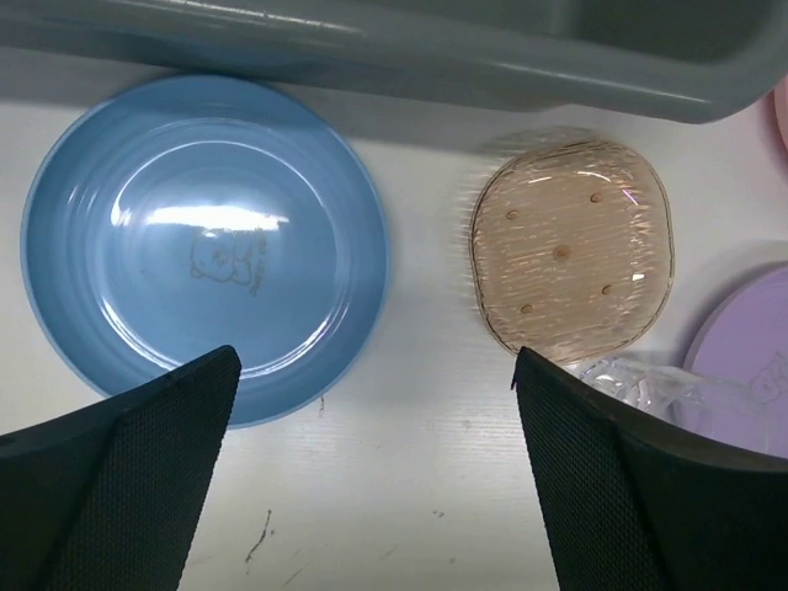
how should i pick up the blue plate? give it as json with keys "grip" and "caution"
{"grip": "pinch it by the raised rim", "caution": "the surface looks smooth and shiny, so it could slip"}
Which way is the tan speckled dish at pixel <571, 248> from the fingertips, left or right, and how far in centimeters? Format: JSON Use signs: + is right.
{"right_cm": 12.7}
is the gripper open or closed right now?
it's open
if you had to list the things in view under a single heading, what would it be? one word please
tableware
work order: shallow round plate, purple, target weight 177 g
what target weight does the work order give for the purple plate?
the work order gives a target weight of 177 g.
